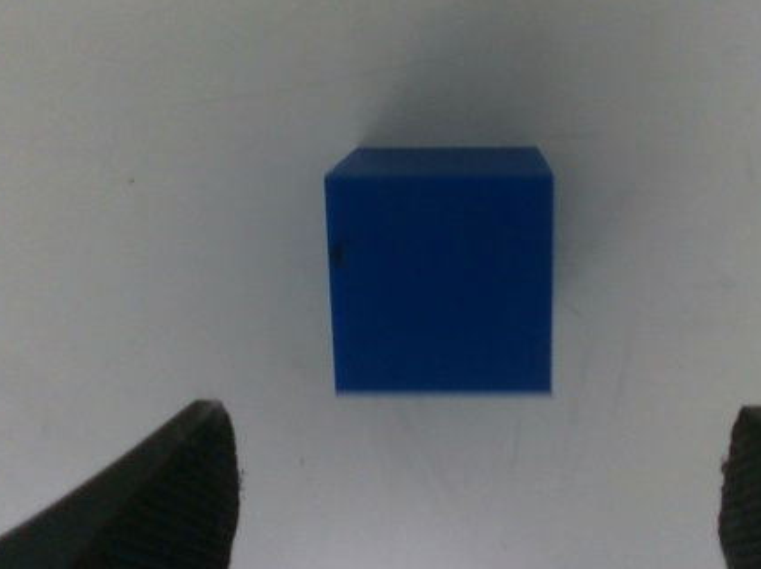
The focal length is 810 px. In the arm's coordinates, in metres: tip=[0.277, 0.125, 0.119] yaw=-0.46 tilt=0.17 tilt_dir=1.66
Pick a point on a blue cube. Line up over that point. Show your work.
Blue cube: at (441, 212)
Where the gripper would land: (490, 334)
Offset right in the picture ~ -0.010 m
Offset up in the picture ~ 0.027 m
Picture right, in the arm's axes = (cos(yaw), sin(yaw)) = (cos(-0.46), sin(-0.46)) = (0.896, -0.444)
Picture up, in the arm's axes = (-sin(yaw), cos(yaw)) = (0.444, 0.896)
Move = offset right * picture right + offset up * picture up = -0.010 * (0.896, -0.444) + 0.027 * (0.444, 0.896) = (0.003, 0.029) m
New position = tip + move = (0.277, 0.125) + (0.003, 0.029) = (0.280, 0.154) m
Length of the move = sqrt(0.003**2 + 0.029**2) = 0.029 m
Lined up to begin with (within 0.02 m)? 0.029 >= 0.02, so no
